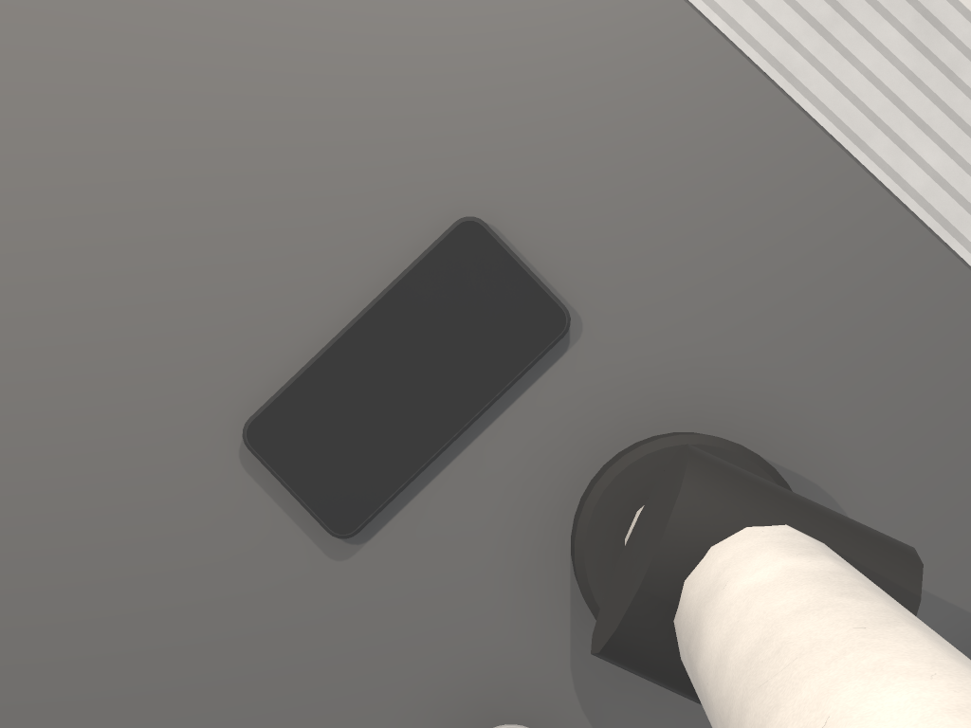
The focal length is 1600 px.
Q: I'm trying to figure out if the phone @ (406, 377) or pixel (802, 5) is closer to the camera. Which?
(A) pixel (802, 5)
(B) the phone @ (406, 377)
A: B
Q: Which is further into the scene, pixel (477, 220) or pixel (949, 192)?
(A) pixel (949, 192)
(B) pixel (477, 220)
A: A
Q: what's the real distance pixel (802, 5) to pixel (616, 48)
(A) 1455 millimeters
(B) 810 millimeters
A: B
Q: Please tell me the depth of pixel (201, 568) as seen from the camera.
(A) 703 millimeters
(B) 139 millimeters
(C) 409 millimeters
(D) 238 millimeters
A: A
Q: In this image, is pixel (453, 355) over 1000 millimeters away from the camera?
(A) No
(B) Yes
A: A
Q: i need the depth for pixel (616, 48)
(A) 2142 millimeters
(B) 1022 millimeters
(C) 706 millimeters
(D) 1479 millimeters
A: C
